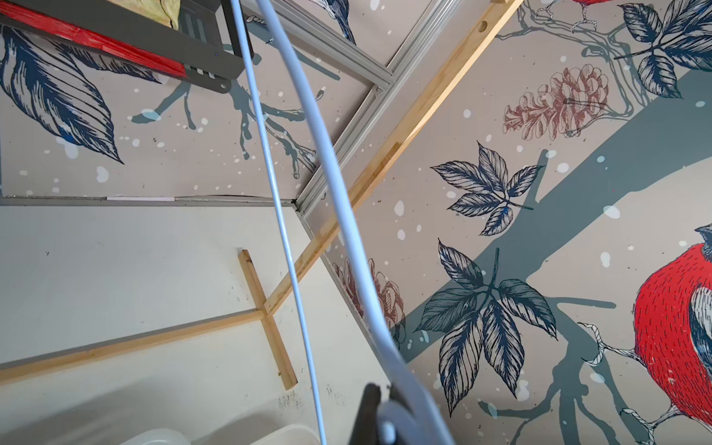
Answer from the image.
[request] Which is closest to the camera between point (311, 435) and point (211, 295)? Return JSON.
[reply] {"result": "point (311, 435)"}
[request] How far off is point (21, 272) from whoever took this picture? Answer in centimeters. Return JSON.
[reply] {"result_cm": 43.1}
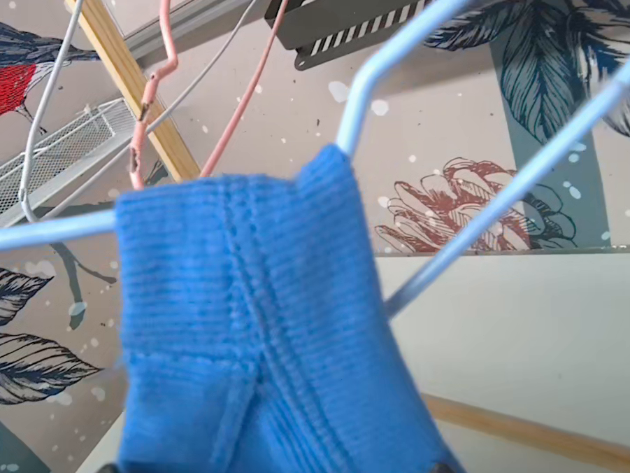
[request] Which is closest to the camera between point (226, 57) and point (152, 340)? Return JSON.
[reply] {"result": "point (152, 340)"}
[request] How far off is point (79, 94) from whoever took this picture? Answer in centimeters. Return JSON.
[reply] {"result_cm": 72.5}
